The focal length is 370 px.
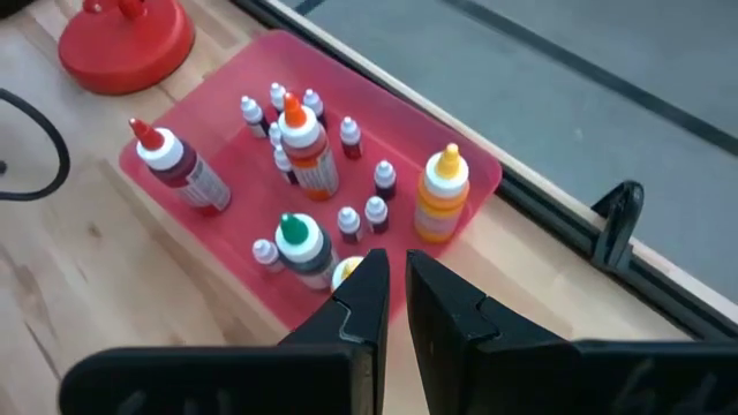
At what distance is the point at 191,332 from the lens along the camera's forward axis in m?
0.30

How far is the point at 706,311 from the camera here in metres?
0.27

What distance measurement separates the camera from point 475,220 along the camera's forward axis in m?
0.33

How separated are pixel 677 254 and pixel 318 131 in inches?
52.96

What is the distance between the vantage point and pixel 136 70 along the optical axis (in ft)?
1.32

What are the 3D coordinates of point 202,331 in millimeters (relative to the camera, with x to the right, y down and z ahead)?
(-134, 102, 304)

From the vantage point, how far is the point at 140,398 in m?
0.04

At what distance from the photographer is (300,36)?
421mm

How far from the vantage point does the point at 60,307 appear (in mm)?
320

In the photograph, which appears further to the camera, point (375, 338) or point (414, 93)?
point (414, 93)

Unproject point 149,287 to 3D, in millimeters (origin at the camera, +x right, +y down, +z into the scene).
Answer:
(-188, 71, 322)

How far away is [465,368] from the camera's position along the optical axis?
6.6cm

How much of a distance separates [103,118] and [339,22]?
1.49 m

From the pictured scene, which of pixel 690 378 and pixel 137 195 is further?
pixel 137 195

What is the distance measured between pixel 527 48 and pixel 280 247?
5.389 feet

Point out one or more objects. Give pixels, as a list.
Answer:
- tray (474, 173)

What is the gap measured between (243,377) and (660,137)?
5.542 ft

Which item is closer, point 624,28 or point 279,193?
point 279,193
